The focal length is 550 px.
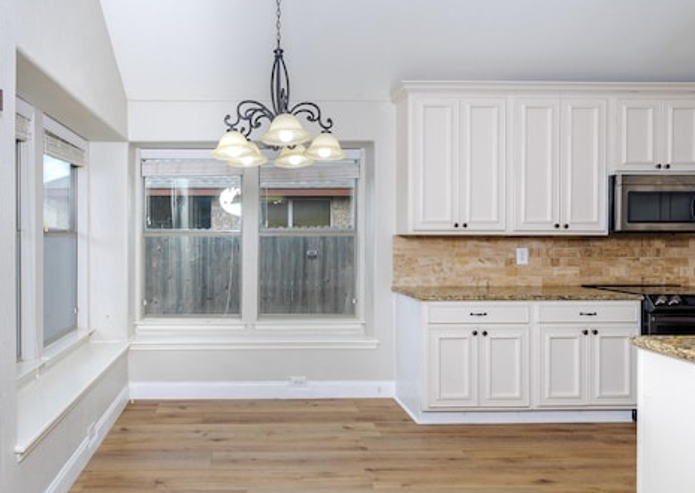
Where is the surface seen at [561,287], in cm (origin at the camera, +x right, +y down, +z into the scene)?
(162, 32, 433)

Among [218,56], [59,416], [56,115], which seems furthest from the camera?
[218,56]

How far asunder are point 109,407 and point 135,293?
1034 millimetres

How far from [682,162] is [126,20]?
3.99 m

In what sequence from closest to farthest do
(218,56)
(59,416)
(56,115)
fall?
1. (59,416)
2. (56,115)
3. (218,56)

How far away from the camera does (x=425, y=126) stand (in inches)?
157

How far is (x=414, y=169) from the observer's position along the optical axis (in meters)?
3.98

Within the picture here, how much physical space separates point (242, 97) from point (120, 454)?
2.62 m

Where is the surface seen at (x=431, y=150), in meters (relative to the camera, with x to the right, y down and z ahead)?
(0.59, -0.68, 3.98)

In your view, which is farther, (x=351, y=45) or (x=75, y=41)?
(x=351, y=45)

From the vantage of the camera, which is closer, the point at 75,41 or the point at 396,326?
the point at 75,41

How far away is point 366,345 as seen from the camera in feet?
14.2

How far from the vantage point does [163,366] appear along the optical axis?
13.7 feet

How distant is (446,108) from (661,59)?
160 centimetres

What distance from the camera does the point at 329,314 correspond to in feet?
14.9

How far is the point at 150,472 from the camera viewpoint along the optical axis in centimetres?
283

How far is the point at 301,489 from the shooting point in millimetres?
2717

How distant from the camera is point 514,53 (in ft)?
13.2

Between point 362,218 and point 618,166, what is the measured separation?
74.4 inches

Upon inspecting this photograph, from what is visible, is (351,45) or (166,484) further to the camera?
(351,45)

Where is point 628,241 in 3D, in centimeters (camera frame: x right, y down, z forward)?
(221, -4, 454)

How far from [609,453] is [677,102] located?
8.30 feet

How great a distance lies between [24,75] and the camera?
236cm
